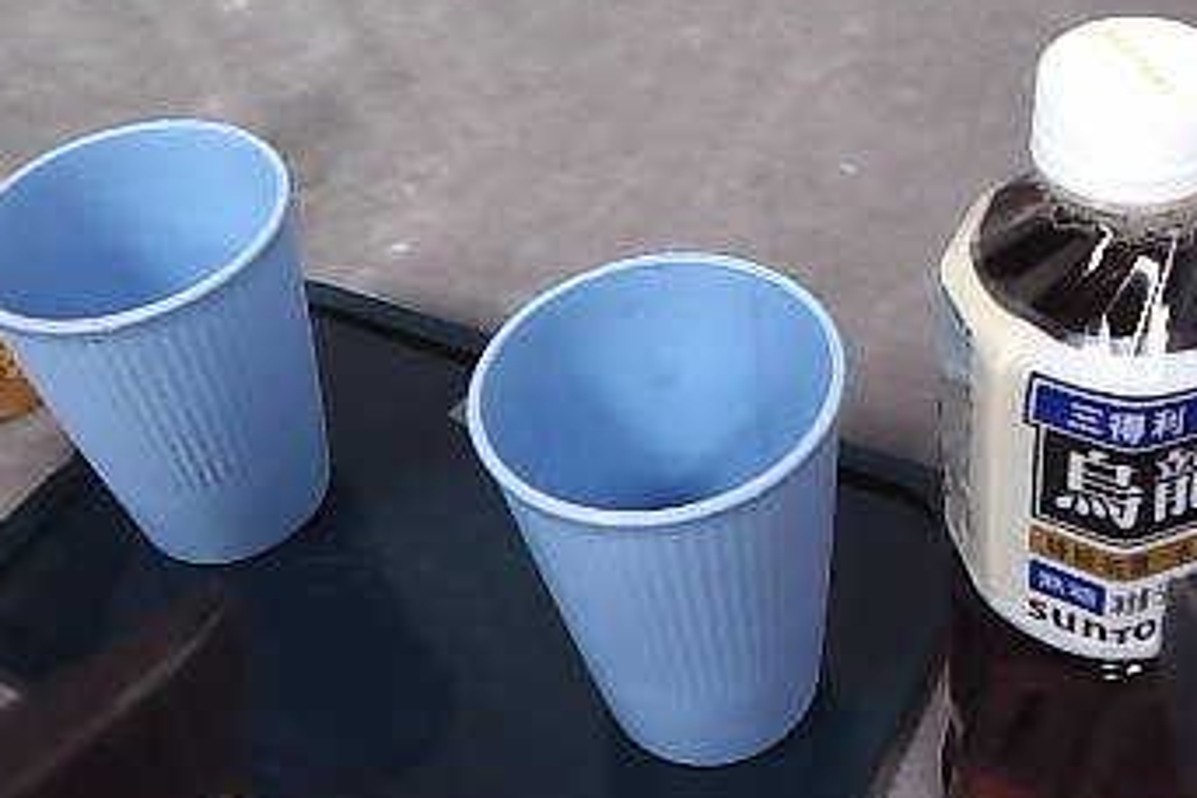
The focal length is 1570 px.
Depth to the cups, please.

around 377 mm

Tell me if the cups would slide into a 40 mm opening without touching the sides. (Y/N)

N

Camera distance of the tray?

around 398 mm

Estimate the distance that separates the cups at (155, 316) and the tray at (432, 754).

around 129 mm

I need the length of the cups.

around 124 mm

